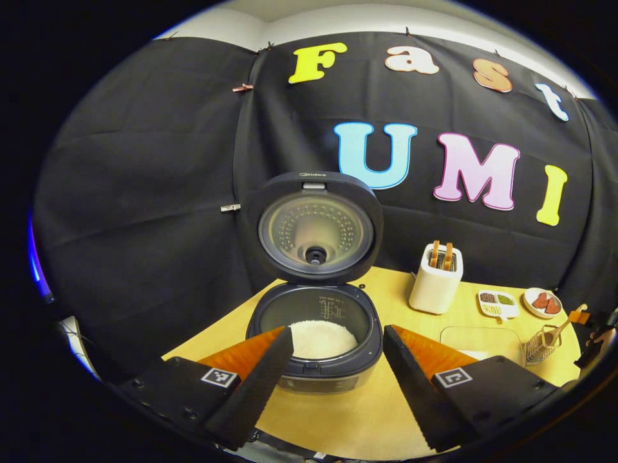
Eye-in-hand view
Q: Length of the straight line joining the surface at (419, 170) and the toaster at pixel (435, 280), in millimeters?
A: ~506 mm
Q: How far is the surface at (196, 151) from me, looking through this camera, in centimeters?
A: ~76.7 cm
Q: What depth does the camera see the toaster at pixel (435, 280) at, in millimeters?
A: ~440 mm
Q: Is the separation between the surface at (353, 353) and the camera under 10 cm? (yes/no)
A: no
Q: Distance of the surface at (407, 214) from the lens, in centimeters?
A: ~76.1 cm
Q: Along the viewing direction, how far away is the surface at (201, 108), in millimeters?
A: ~708 mm
